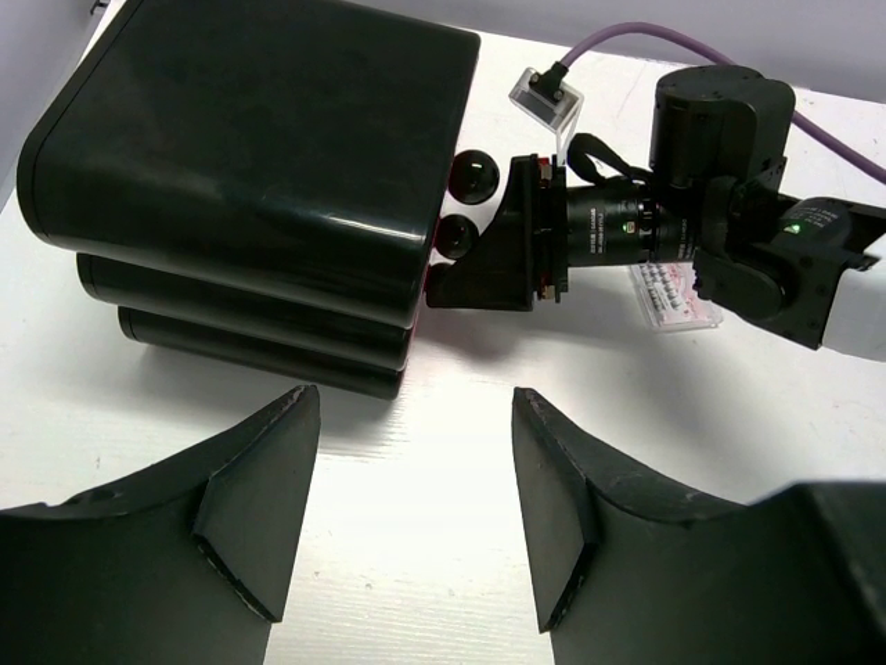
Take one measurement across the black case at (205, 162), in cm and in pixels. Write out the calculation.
Real span ≈ 18.9 cm
Opposite edges: (38, 123), (436, 217)
Span in pixels = √((436 - 38)² + (217 - 123)²) = 409 px
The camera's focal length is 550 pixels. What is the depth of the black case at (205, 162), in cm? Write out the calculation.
Depth = focal length × real span / span in pixels = 550 × 18.9 / 409 = 25.4 cm
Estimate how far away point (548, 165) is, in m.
0.33
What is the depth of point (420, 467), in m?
0.39
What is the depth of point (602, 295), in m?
0.47
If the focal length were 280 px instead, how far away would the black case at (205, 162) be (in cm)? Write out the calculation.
Depth = focal length × real span / span in pixels = 280 × 18.9 / 409 = 12.9 cm
